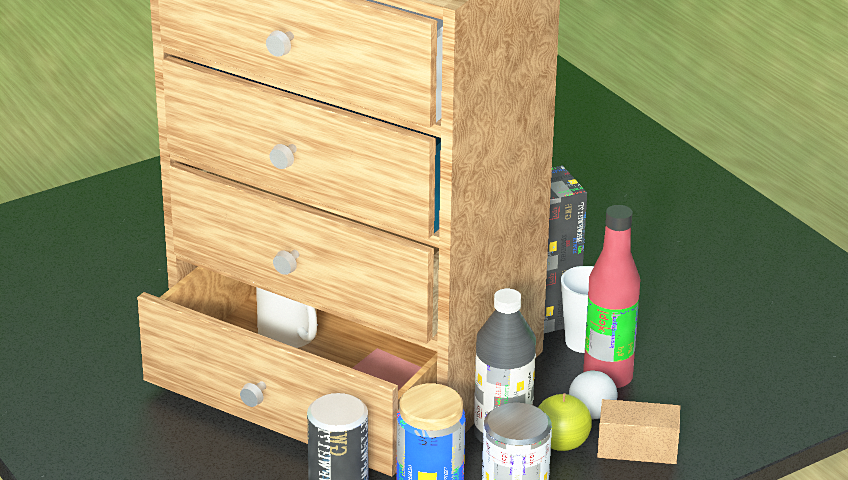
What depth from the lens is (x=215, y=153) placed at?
244.5 centimetres

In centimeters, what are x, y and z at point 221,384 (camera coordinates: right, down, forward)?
(-23.3, 16.6, 251.2)

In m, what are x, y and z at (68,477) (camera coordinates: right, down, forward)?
(-0.400, 0.267, 2.453)

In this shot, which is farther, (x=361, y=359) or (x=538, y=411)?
(x=361, y=359)

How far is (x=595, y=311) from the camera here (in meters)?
2.553

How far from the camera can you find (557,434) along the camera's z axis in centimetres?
246.7

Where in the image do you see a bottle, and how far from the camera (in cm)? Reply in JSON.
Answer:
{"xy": [503, 359], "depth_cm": 243.6}

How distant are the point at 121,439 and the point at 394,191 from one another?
0.461m

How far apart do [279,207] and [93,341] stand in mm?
378

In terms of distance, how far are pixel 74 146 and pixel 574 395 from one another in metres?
2.055

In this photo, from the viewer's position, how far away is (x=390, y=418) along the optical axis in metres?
2.392

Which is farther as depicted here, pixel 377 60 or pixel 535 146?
pixel 535 146

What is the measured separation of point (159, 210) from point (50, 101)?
5.417ft

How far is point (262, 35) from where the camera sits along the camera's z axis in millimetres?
2324

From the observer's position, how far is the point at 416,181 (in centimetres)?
230.8

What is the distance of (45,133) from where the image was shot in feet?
14.418

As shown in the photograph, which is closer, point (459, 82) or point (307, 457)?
point (459, 82)

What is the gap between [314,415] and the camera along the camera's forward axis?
92.67 inches
